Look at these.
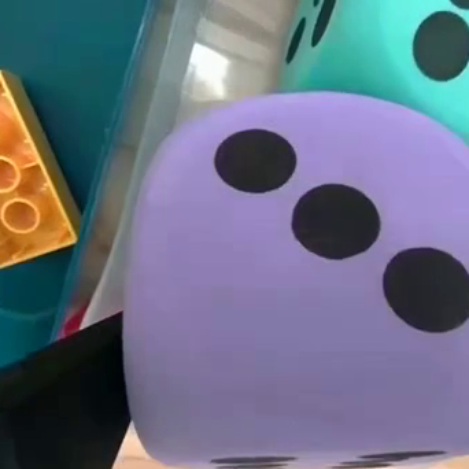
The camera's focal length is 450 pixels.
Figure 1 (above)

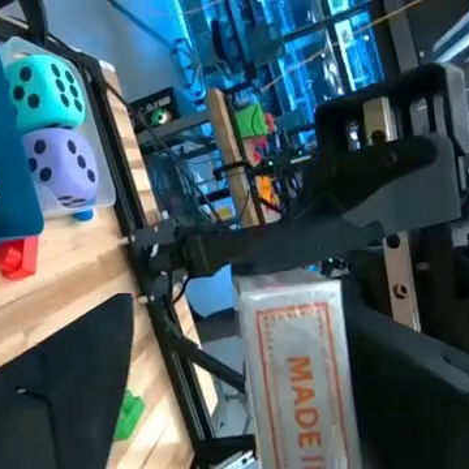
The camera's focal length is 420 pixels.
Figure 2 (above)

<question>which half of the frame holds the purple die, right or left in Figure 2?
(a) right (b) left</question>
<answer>b</answer>
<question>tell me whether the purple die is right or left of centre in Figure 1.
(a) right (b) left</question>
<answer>a</answer>
